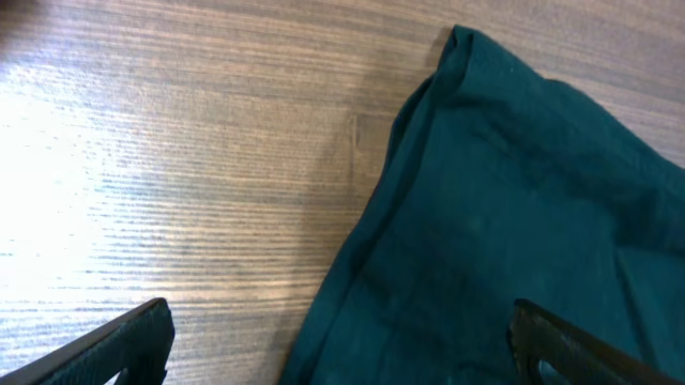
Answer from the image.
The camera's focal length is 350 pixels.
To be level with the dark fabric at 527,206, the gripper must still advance 11.8 cm.
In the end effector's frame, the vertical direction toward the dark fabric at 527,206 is down.
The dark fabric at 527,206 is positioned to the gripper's right.
